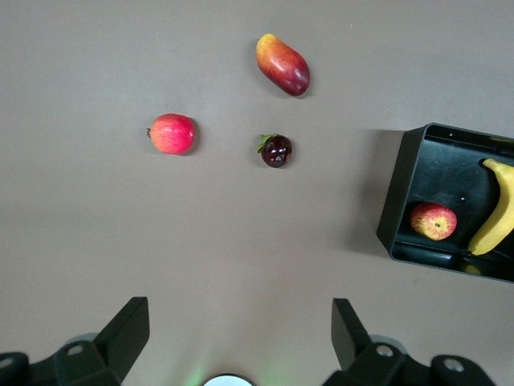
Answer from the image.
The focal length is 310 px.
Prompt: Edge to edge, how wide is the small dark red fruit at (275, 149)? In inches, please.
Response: I'd say 2.5 inches.

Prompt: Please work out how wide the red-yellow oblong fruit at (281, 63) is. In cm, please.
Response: About 6.1 centimeters across.

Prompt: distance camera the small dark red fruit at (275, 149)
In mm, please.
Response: Somewhere near 567 millimeters.

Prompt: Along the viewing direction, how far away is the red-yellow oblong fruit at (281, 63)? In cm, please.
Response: Depth: 53.6 centimeters.

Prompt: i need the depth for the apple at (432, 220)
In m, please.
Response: 0.567 meters from the camera.

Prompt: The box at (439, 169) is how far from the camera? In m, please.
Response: It's about 0.615 meters away.

